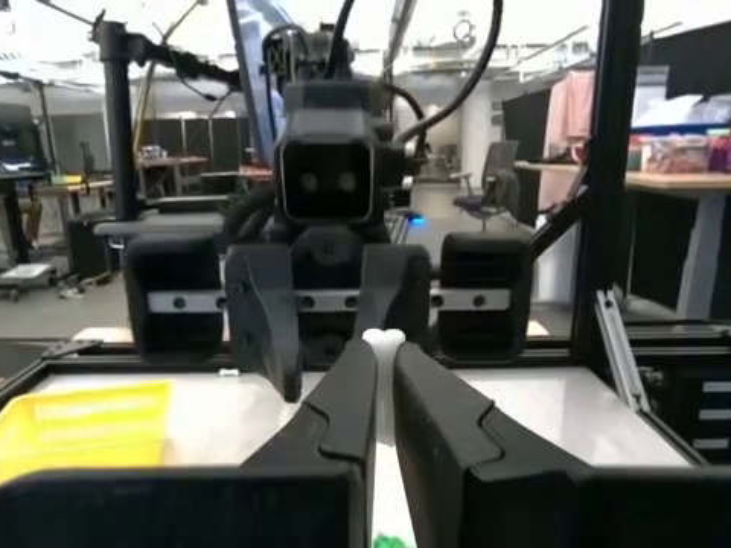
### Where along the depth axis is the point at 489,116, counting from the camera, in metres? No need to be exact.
about 4.88 metres

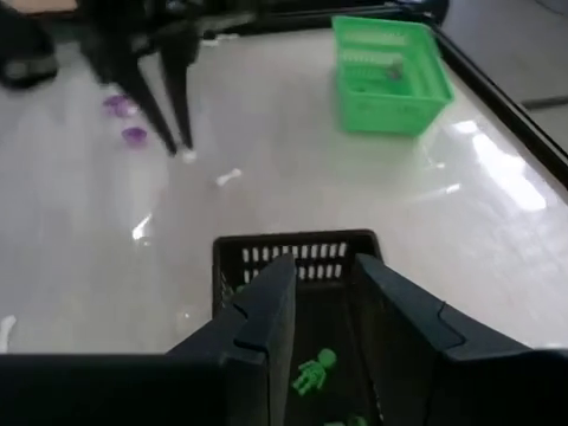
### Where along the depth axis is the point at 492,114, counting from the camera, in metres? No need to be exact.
about 0.45 metres

